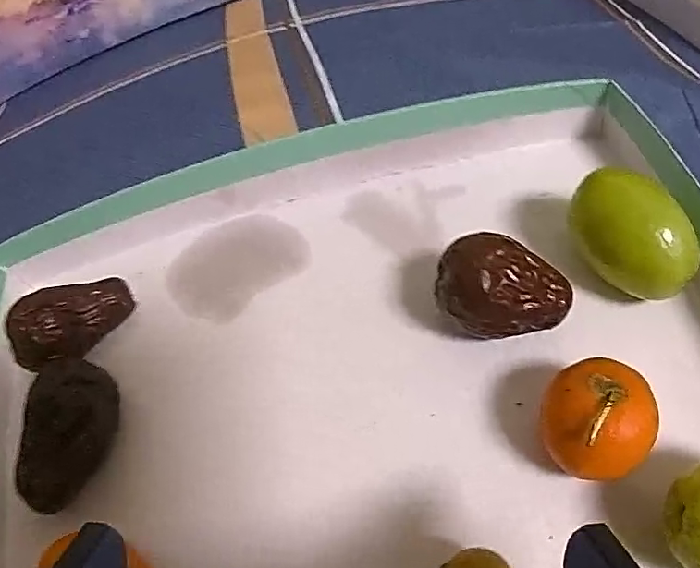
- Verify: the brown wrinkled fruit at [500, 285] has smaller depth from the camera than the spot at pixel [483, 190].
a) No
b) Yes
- b
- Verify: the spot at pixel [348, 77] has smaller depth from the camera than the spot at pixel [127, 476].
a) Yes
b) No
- b
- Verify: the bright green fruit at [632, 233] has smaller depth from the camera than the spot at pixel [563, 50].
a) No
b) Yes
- b
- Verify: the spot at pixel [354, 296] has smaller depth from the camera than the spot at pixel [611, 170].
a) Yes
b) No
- b
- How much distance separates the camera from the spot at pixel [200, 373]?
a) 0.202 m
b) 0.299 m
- a
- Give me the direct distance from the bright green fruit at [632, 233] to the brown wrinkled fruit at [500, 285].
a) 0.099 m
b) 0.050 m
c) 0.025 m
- b
